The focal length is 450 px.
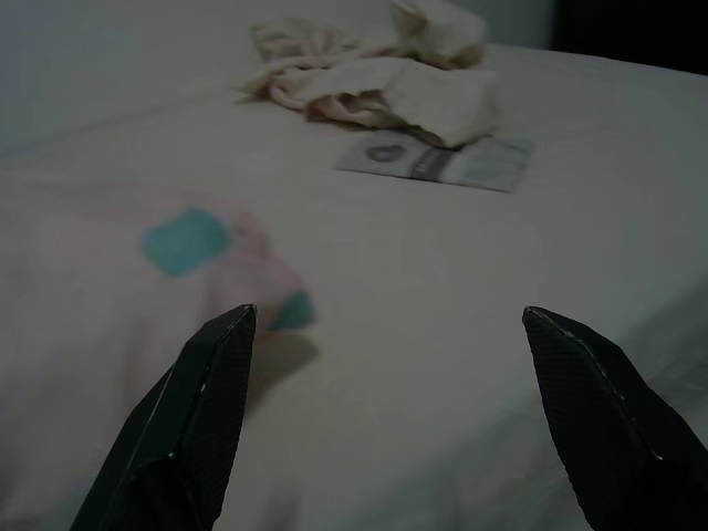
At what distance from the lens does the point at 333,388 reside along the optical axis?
0.976 ft

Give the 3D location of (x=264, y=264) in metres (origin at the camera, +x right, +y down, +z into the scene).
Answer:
(-0.054, 0.003, 0.271)

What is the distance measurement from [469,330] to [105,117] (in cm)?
86.5

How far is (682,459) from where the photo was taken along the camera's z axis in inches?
2.54

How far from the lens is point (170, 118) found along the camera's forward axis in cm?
83.3

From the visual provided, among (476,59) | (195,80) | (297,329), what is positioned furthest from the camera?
(195,80)

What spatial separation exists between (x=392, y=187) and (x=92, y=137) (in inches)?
24.36

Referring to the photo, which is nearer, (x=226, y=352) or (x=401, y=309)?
(x=226, y=352)

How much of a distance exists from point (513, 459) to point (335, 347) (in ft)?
0.447

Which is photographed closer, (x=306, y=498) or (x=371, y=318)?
(x=306, y=498)

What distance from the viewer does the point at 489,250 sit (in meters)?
0.410

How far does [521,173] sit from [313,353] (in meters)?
0.345

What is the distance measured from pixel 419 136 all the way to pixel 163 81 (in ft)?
1.920

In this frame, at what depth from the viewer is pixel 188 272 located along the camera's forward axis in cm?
24.0

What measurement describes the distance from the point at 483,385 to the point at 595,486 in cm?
22.3

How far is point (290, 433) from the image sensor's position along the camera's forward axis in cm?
27.4

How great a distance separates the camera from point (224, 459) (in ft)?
0.278

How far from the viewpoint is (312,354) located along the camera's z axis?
0.322 metres

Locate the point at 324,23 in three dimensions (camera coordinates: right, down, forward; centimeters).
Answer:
(-6.8, -53.4, 101.0)

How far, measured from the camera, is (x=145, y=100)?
904mm

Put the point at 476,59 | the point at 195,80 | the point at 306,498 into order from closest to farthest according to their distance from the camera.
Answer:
the point at 306,498 < the point at 476,59 < the point at 195,80

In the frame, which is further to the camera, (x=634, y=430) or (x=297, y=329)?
(x=297, y=329)

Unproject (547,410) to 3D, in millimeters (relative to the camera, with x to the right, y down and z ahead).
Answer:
(45, 35, 105)
